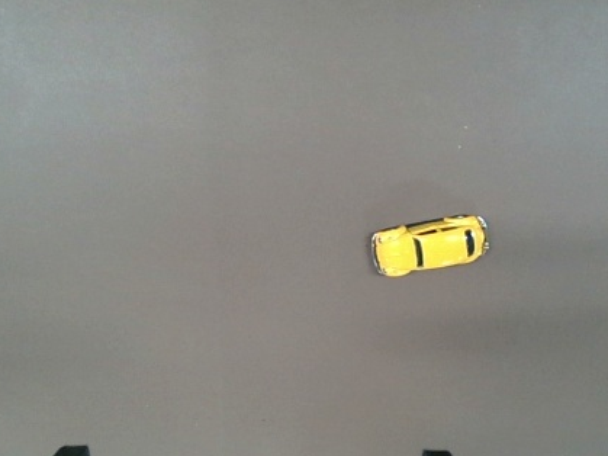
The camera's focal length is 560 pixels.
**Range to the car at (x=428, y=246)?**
About 53.3 cm.

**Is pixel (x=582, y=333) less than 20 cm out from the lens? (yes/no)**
No.

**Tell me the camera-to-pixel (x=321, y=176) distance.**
About 56.1 cm.

